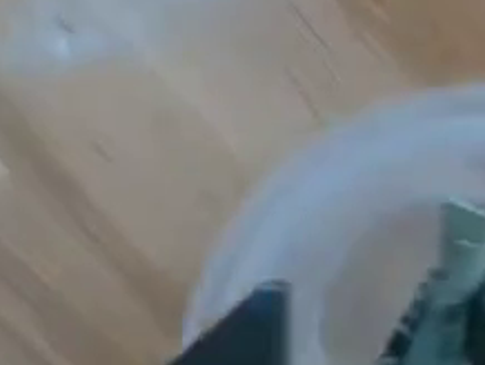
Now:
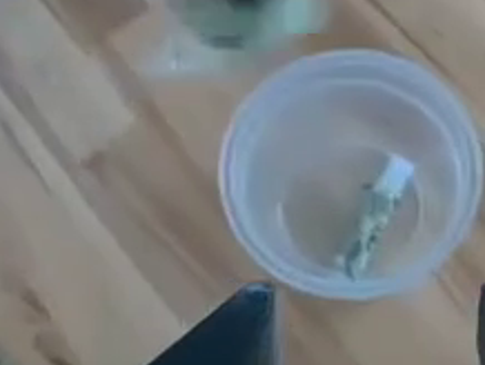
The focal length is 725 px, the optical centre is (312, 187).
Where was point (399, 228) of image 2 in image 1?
out of view
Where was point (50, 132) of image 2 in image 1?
out of view
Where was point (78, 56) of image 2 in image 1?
out of view
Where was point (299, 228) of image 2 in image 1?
out of view
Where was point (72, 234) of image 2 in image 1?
out of view
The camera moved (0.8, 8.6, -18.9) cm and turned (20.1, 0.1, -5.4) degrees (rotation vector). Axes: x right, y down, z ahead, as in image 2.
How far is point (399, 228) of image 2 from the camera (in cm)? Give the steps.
Same point in image 1: out of view, so can't triangulate
Depth ≈ 33.7 cm
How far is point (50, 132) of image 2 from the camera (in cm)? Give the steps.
Same point in image 1: out of view, so can't triangulate
Depth ≈ 36.4 cm
